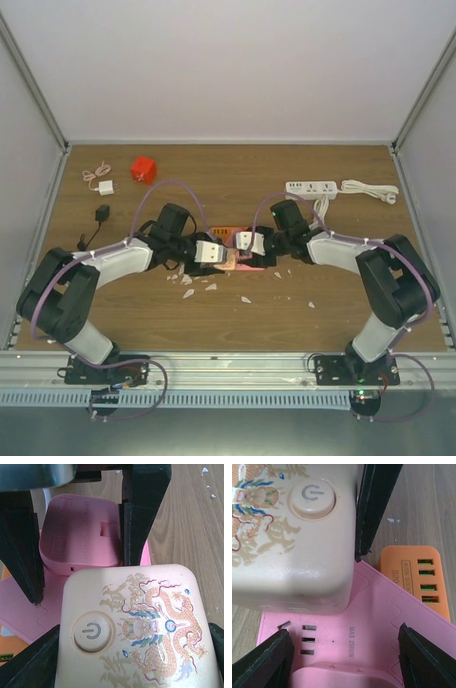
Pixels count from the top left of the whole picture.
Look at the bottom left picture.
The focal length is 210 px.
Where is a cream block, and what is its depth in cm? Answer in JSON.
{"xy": [137, 630], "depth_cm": 7.5}
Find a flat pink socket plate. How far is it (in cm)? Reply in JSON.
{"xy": [9, 608], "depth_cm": 13.5}
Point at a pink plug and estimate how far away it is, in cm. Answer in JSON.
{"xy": [81, 533], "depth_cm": 14.3}
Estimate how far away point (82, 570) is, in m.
0.090
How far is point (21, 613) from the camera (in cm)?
13.4
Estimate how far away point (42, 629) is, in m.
0.130
